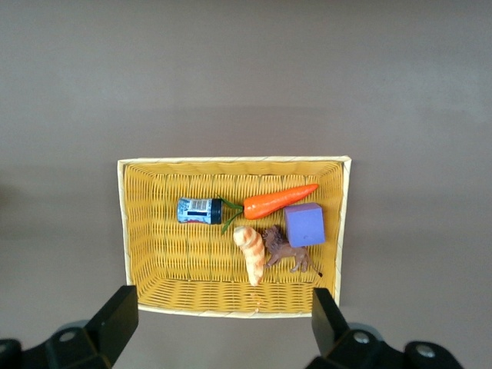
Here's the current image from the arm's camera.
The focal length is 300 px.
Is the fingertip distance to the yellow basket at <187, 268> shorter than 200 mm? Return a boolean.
False

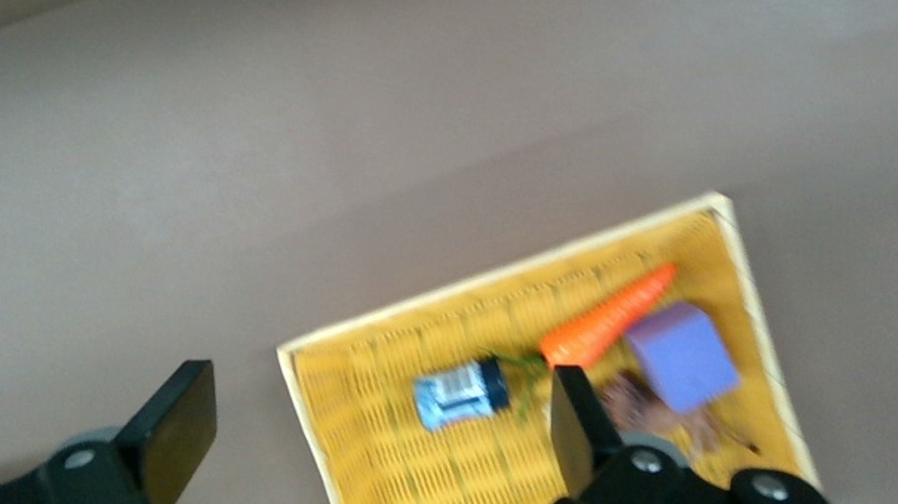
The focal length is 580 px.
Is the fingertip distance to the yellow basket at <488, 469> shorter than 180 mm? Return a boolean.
False

